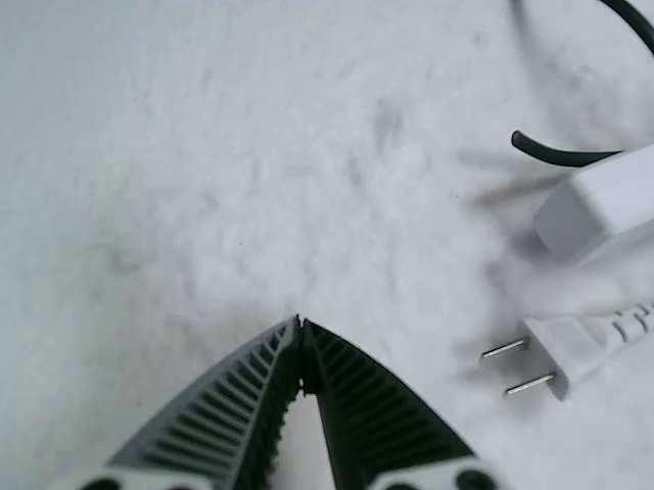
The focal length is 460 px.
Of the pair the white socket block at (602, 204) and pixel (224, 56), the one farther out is pixel (224, 56).
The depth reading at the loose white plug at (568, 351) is 12.3 cm.
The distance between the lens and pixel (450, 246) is 14.0 cm.
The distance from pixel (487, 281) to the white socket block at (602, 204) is 3.7 cm.
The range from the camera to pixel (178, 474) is 7.3 cm.
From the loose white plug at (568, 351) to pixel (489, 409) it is 2.6 cm.
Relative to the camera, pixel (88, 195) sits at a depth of 16.2 cm.
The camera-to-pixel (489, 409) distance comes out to 12.8 cm.
